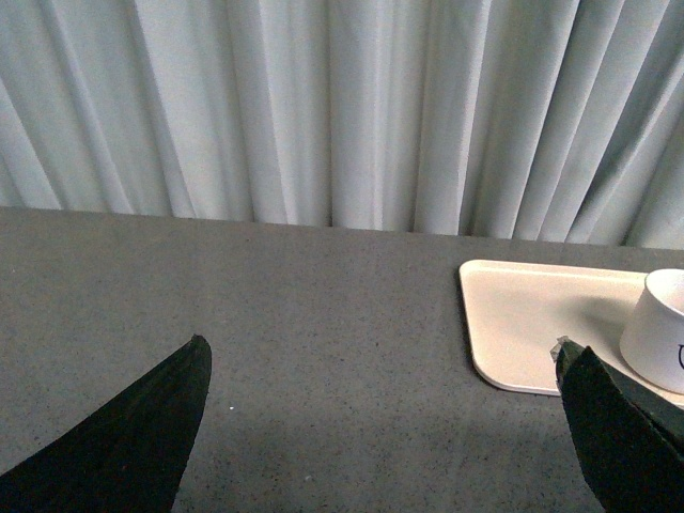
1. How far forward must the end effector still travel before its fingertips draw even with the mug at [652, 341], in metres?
0.220 metres in the pointing direction.
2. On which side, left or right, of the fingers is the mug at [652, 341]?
Right, I think.
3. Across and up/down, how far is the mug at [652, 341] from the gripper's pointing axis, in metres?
It's 0.275 metres to the right and 0.185 metres down.
